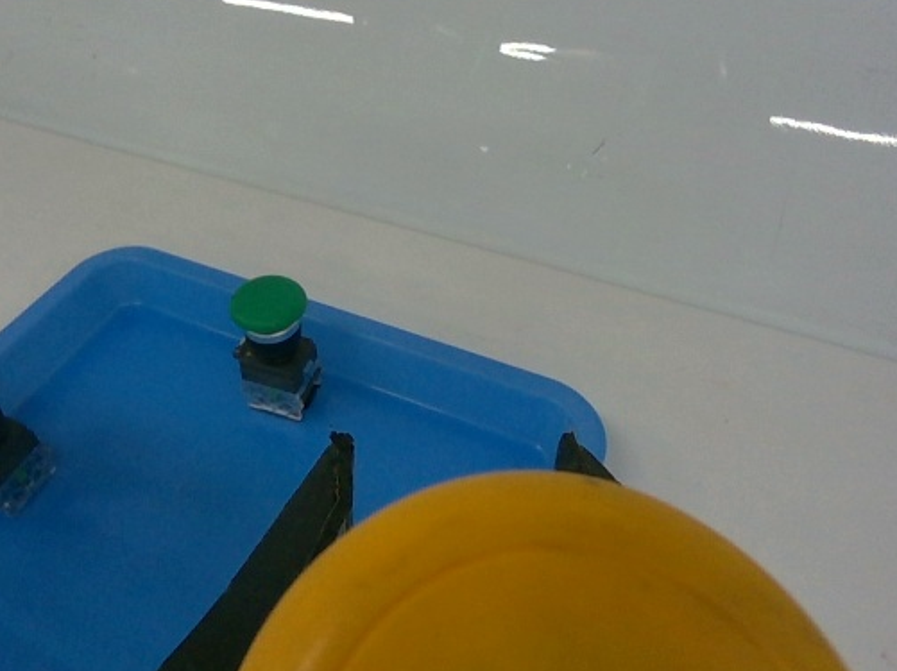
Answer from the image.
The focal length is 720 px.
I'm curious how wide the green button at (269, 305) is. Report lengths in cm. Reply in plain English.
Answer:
The real width of the green button at (269, 305) is roughly 3.6 cm.
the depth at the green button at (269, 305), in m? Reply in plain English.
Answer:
In camera coordinates, the green button at (269, 305) has a depth of 0.347 m.
